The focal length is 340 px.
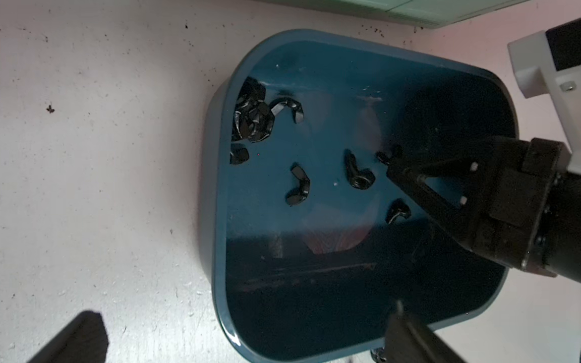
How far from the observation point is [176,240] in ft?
0.688

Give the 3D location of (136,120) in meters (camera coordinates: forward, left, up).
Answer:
(0.187, 0.091, 0.034)

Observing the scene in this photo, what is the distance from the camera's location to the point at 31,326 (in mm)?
172

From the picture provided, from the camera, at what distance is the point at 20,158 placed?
158 mm

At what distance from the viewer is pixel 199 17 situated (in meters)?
0.199

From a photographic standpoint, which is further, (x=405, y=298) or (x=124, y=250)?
(x=405, y=298)

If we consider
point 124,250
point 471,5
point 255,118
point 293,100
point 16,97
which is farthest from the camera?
point 471,5

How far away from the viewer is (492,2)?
259 millimetres

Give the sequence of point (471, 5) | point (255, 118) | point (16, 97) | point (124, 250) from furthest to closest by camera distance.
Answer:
point (471, 5) → point (255, 118) → point (124, 250) → point (16, 97)

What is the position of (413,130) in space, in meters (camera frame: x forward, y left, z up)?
(0.313, -0.106, 0.044)

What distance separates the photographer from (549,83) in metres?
0.231

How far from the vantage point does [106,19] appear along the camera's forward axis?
170 mm

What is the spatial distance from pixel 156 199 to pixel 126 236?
26 mm

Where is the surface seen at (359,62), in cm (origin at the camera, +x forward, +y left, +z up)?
(20.7, -4.1, 6.8)

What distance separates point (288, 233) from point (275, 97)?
0.092 meters

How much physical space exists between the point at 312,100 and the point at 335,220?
0.293ft

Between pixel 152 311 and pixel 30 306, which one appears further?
pixel 152 311

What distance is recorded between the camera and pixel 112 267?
0.626 feet

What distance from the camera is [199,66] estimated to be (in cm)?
20.3

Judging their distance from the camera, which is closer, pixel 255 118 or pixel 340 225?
pixel 255 118

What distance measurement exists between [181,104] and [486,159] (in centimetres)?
19.9

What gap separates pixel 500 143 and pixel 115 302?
25.5 cm

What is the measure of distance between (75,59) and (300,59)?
127 millimetres
